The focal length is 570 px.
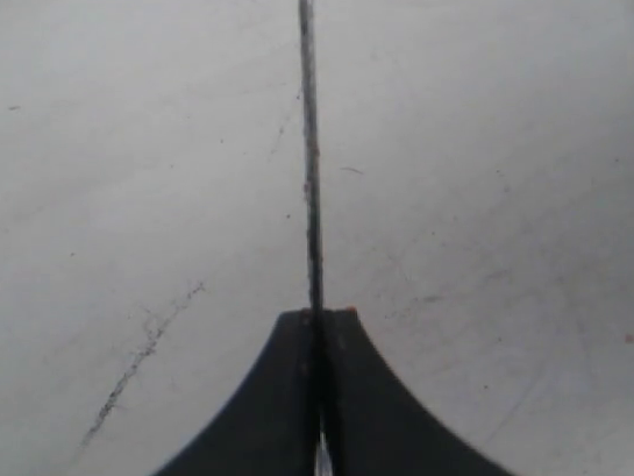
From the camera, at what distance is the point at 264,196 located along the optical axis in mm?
184

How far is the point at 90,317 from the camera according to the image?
0.195 m

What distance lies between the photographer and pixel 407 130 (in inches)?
6.91

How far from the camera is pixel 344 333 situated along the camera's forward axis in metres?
0.105

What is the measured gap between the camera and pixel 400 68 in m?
0.176

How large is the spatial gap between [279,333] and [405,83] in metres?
0.102

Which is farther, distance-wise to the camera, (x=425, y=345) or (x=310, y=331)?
(x=425, y=345)

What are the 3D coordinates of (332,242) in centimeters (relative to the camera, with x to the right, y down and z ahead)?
(0.5, 0.1, 18.0)

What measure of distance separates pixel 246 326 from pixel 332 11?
105 millimetres

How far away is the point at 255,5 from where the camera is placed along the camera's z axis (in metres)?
0.185

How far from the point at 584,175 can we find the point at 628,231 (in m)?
0.019

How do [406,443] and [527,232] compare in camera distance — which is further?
[527,232]

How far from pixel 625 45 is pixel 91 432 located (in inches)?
8.02

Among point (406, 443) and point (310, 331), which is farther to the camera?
point (310, 331)

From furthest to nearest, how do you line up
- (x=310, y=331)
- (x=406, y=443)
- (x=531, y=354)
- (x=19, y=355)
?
1. (x=19, y=355)
2. (x=531, y=354)
3. (x=310, y=331)
4. (x=406, y=443)

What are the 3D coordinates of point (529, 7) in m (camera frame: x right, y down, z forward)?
(0.063, -0.069, 0.169)

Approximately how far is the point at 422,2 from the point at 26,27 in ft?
0.459

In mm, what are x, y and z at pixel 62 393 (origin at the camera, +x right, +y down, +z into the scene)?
(-85, 52, 196)

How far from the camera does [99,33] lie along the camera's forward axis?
196mm

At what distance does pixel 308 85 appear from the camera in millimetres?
181

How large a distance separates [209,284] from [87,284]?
44mm

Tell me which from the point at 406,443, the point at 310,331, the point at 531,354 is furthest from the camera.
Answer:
the point at 531,354

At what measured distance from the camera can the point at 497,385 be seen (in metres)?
0.170
